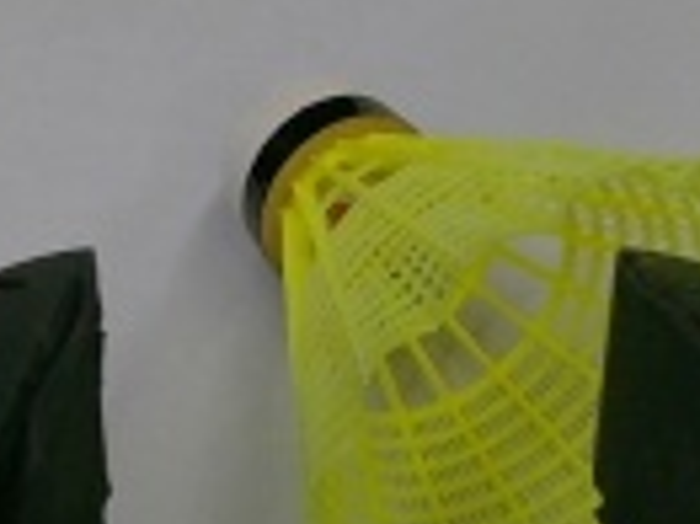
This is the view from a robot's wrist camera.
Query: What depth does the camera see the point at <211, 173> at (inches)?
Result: 7.3 in.
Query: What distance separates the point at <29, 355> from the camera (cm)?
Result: 8.6 cm.
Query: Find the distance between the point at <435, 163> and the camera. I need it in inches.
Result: 5.0 in.
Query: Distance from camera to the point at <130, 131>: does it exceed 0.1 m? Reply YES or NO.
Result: YES.
